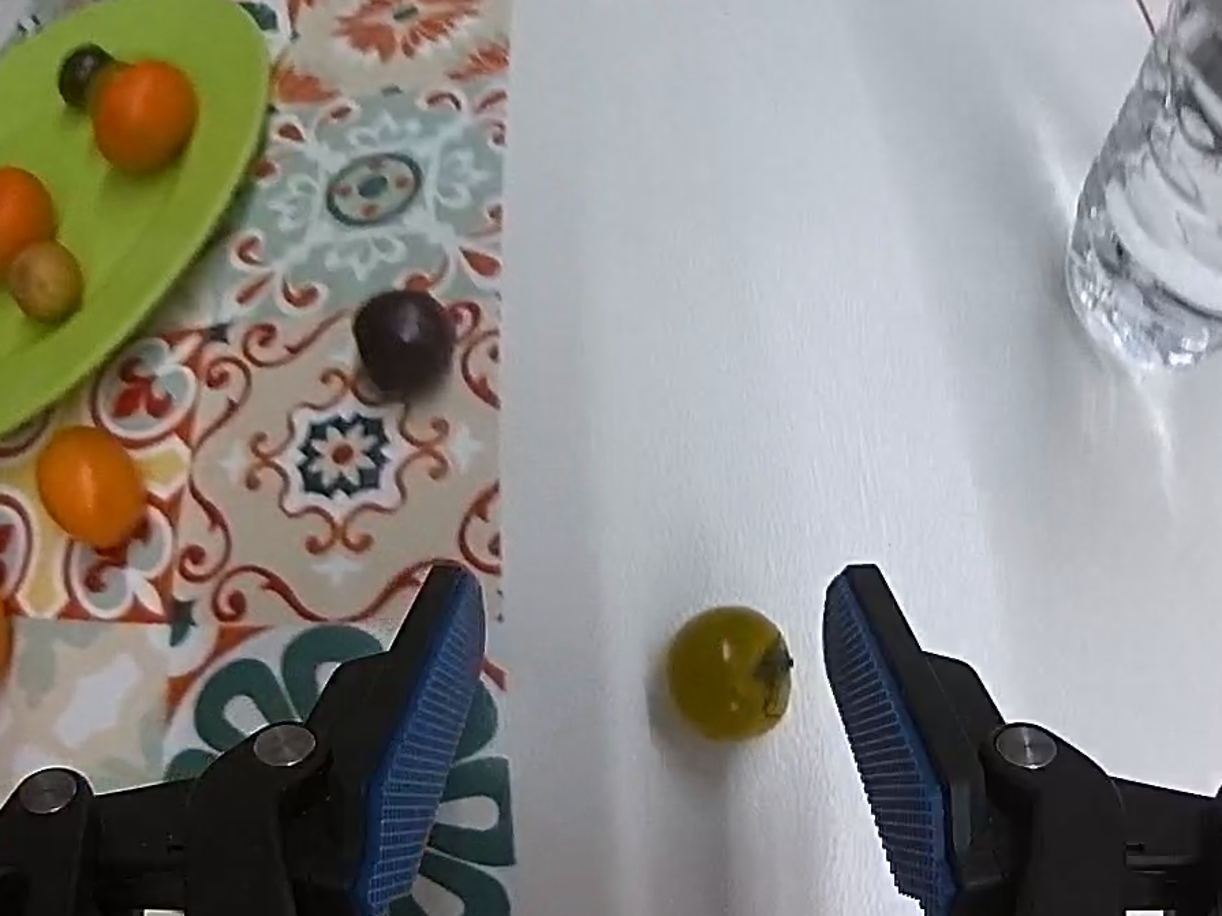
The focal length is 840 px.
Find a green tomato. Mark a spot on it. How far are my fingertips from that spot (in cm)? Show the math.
Where the fingertips would meet: pixel (661, 590), depth: about 12.9 cm
Green tomato: pixel (728, 665), depth: about 16.1 cm
Forward = object depth - fingertip depth = 16.1 - 12.9 = 3.2 cm
Right of the fingertips: about 1.4 cm
Down from the fingertips: about 2.5 cm
Distance = sqrt(forward^2 + right^2 + down^2) = sqrt(3.2^2 + 1.4^2 + 2.5^2) = 4.3 cm
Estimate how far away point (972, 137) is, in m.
0.26
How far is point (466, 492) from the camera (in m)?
0.21
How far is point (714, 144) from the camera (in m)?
0.26
